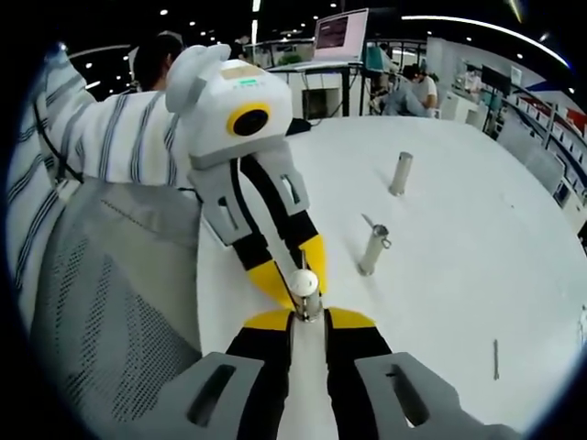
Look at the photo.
Work out how far the spot at pixel (455, 257) is from the camera's viewpoint. Answer in a sentence.

The camera sees the spot at pixel (455, 257) at a depth of 19 centimeters.

Work out how far the spot at pixel (154, 143) is from the camera's viewpoint. Answer in a sentence.

The camera sees the spot at pixel (154, 143) at a depth of 14 centimeters.

Work out how far the spot at pixel (434, 216) is from the camera's viewpoint. Answer in a sentence.

The camera sees the spot at pixel (434, 216) at a depth of 23 centimeters.

Work out how far the spot at pixel (347, 256) is from the camera's viewpoint. Answer in a sentence.

The camera sees the spot at pixel (347, 256) at a depth of 20 centimeters.

Work out how far the spot at pixel (388, 171) is from the camera's viewpoint. Answer in a sentence.

The camera sees the spot at pixel (388, 171) at a depth of 31 centimeters.

